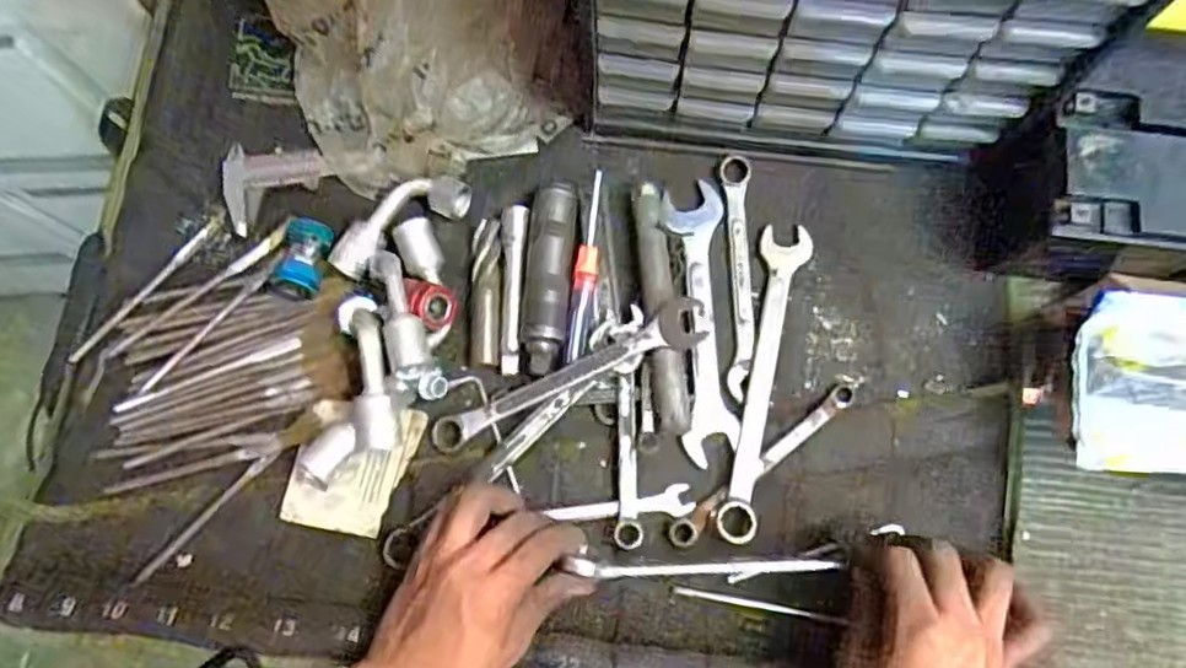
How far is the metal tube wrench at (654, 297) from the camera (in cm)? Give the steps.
Opposite edges: (646, 182), (675, 435)
Real span across the line of sight ≈ 17.7 cm
Apparent span = √((675 − 646)² + (435 − 182)²) = 255 px
Focal length ≈ 790 px
Distance from the camera = focal length × real span ÷ apparent span = 790 × 17.7 ÷ 255 = 54.8 cm
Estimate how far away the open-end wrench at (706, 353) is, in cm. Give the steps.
Opposite edges: (689, 209), (708, 466)
Real span across the line of sight ≈ 18.4 cm
Apparent span = √((708 − 689)² + (466 − 209)²) = 258 px
Distance from the camera = focal length × real span ÷ apparent span = 790 × 18.4 ÷ 258 = 56.3 cm
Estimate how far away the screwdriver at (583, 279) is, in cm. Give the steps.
Opposite edges: (597, 169), (577, 359)
Real span across the line of sight ≈ 13.4 cm
Apparent span = √((597 − 577)² + (359 − 169)²) = 191 px
Distance from the camera = focal length × real span ÷ apparent span = 790 × 13.4 ÷ 191 = 55.4 cm
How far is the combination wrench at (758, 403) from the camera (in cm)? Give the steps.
Opposite edges: (796, 225), (746, 544)
Real span across the line of sight ≈ 22.5 cm
Apparent span = √((796 − 746)² + (544 − 225)²) = 323 px
Distance from the camera = focal length × real span ÷ apparent span = 790 × 22.5 ÷ 323 = 55.0 cm
